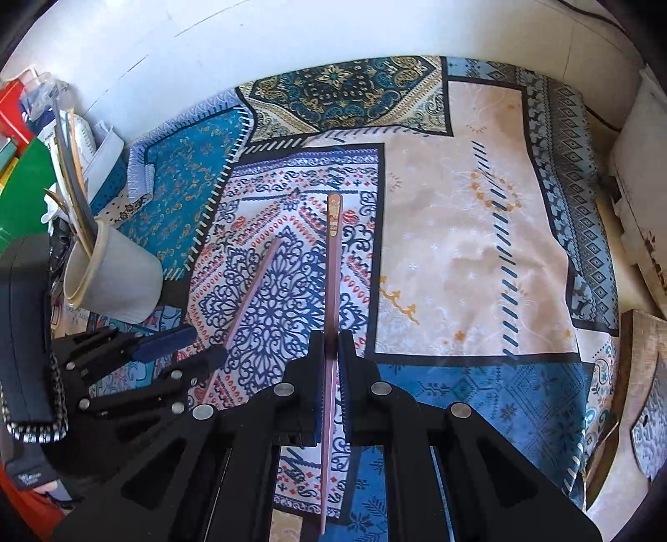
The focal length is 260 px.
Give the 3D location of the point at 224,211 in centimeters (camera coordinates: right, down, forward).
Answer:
(-10.5, -6.7, 24.7)

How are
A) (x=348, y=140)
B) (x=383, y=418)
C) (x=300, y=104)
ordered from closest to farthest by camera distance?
(x=383, y=418), (x=348, y=140), (x=300, y=104)

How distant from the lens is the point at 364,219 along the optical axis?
7.98 inches

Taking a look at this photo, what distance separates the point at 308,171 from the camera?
0.787 ft

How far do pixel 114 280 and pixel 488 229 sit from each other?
323 millimetres

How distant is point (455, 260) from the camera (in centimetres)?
17.4

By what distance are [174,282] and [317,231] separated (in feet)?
0.520

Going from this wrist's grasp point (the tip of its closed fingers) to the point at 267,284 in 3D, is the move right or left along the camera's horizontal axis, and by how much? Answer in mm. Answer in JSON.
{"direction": "left", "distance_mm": 49}

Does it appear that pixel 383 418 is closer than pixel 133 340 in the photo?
Yes

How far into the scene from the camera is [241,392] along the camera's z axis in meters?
0.178

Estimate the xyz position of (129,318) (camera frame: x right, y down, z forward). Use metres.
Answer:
(-0.207, 0.045, 0.210)

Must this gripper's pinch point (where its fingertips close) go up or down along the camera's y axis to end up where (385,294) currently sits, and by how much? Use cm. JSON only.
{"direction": "up", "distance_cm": 2.3}

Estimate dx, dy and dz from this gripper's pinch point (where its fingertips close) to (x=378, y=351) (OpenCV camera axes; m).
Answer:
(0.034, 0.015, 0.038)

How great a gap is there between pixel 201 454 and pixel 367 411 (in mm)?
51

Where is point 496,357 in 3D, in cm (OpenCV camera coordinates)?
(11.9, 5.7, 14.4)

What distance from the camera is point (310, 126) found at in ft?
0.877

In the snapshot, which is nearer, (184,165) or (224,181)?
(224,181)

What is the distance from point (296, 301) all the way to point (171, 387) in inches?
4.36

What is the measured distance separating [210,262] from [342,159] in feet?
0.527

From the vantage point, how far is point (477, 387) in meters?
0.140

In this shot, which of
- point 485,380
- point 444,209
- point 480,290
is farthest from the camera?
point 444,209

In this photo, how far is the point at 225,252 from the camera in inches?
8.82

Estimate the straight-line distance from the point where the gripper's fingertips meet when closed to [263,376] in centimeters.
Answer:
8.0

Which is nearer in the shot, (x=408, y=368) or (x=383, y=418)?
(x=383, y=418)

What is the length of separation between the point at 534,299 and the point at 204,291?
27.9 cm

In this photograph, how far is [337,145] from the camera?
0.239 metres

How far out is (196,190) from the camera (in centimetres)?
27.6
